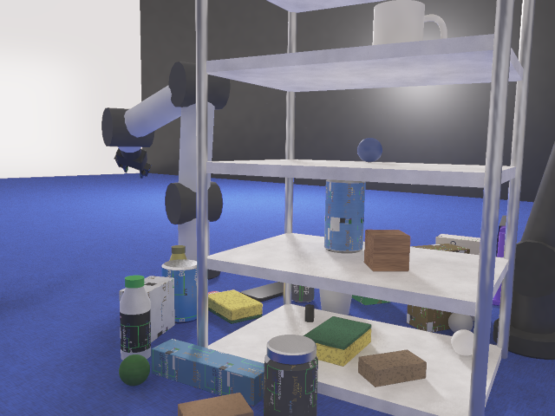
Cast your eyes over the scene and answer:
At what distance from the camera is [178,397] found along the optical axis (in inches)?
26.17

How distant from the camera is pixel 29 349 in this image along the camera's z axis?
2.657ft

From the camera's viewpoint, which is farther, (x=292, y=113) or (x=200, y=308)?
(x=292, y=113)

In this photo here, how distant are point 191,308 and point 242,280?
31.8cm

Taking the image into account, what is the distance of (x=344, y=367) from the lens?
724mm

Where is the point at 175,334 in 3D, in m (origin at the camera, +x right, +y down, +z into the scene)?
(-0.184, 0.228, 0.887)

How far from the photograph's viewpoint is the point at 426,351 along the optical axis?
78.8 centimetres

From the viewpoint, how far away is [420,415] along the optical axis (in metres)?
0.611

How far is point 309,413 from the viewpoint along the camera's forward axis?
587mm

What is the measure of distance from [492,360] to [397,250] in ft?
0.816

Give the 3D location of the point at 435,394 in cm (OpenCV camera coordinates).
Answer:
(20.9, 24.7, 64.9)

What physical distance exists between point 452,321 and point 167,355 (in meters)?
0.514

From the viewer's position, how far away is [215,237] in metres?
1.819

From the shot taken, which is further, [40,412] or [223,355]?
[223,355]

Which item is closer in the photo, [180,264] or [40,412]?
[40,412]

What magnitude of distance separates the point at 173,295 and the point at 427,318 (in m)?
0.475

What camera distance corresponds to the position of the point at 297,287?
1.066m
